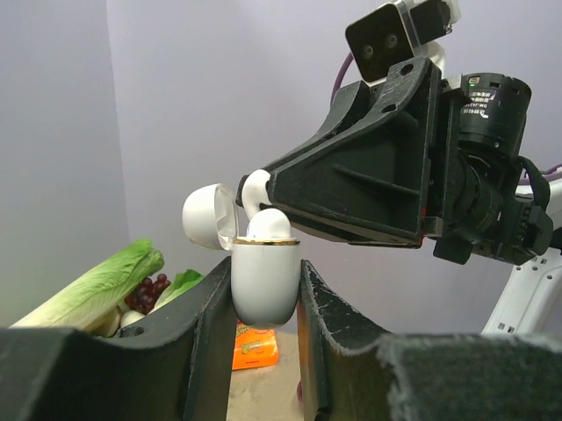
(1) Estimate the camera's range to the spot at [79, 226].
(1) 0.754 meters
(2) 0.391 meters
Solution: (1)
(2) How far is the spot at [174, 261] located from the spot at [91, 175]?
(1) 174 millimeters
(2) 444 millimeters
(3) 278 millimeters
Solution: (3)
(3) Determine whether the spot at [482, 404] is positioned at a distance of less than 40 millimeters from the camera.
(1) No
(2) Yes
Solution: (2)
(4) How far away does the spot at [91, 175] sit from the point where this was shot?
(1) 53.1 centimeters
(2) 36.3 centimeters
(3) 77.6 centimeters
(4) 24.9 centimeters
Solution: (3)
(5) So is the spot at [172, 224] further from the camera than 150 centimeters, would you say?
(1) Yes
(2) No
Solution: (2)
